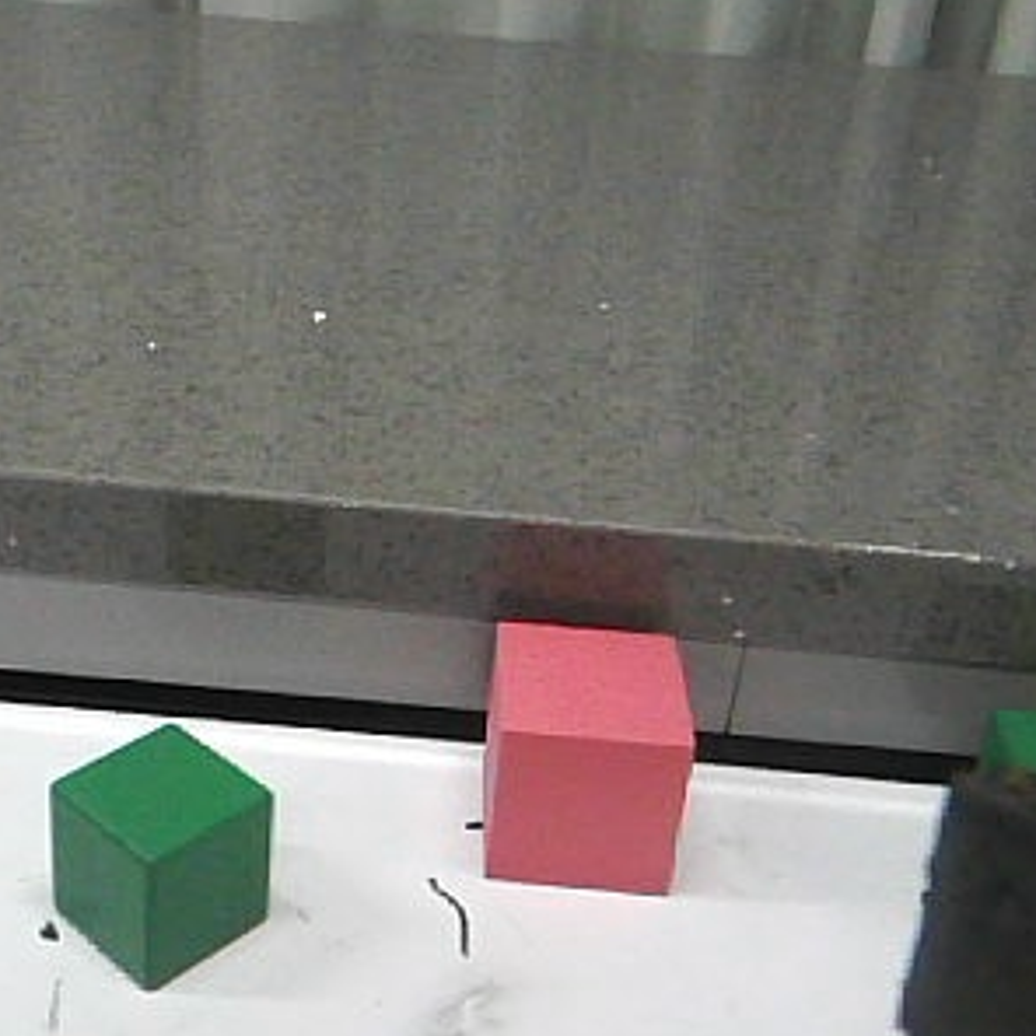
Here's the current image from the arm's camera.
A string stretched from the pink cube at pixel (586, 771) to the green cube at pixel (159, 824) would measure 13.2 cm.
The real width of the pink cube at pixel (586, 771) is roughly 6.1 cm.
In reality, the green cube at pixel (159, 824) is 7.2 cm wide.
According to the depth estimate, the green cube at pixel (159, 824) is 49.2 cm from the camera.
